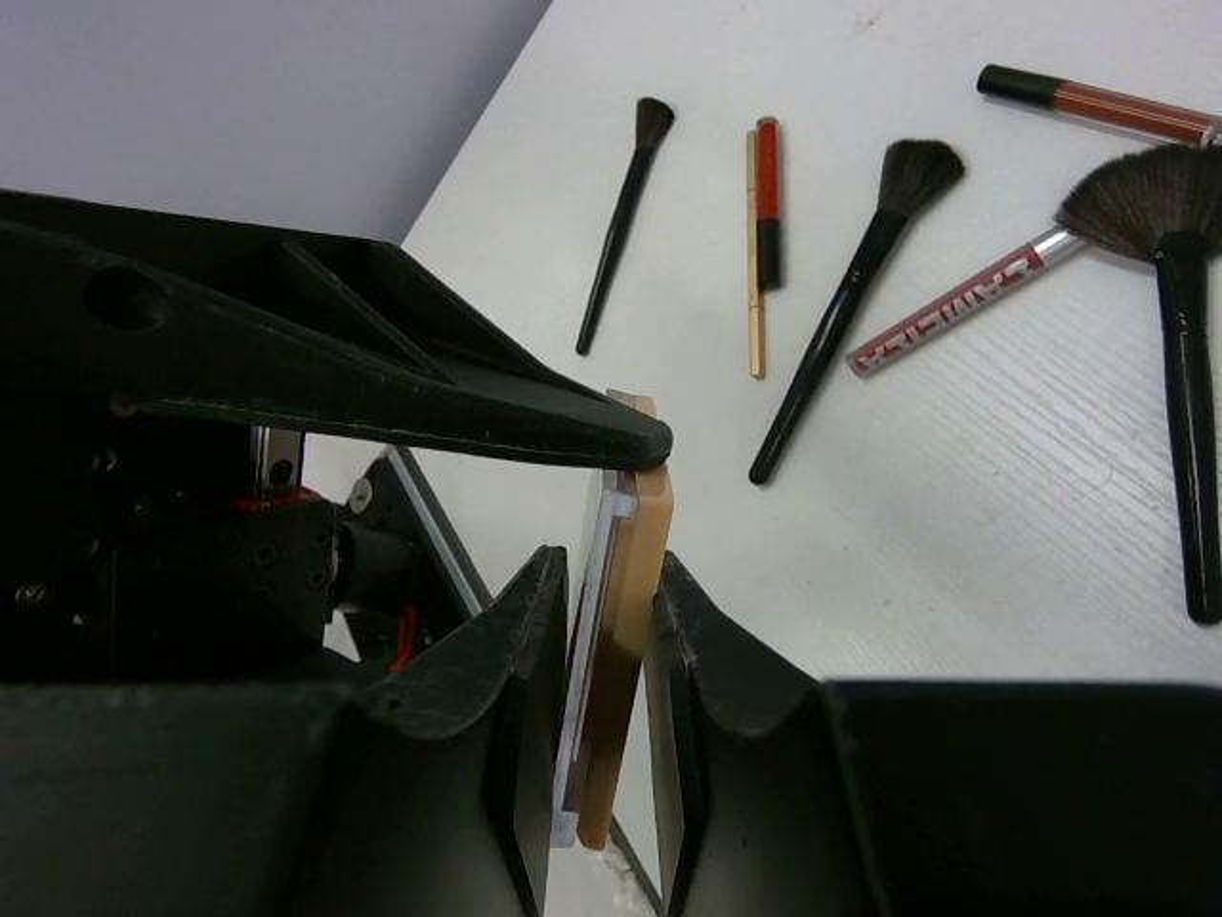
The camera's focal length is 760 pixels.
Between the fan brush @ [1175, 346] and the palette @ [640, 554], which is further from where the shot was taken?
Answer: The fan brush, I'd say.
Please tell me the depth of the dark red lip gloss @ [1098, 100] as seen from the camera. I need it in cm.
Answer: About 31.8 centimetres.
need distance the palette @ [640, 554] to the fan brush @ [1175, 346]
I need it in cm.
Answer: I get 27.8 centimetres.
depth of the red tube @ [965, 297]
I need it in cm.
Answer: 33.9 centimetres from the camera.
